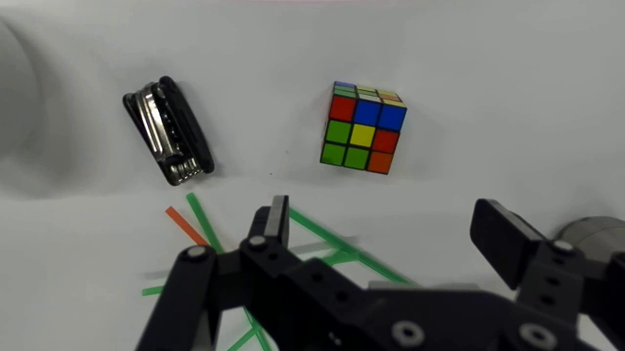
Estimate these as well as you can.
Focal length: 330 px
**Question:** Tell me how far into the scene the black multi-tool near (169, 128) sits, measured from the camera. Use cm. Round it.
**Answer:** 28

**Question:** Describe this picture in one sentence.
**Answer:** A black robot gripper is over a white surface with a colorful puzzle cube, a folded black multi-tool, and some thin green and orange pieces.

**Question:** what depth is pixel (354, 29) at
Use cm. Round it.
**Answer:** 26

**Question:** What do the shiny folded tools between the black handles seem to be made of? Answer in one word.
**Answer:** Metal

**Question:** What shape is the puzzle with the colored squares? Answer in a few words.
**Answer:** A cube

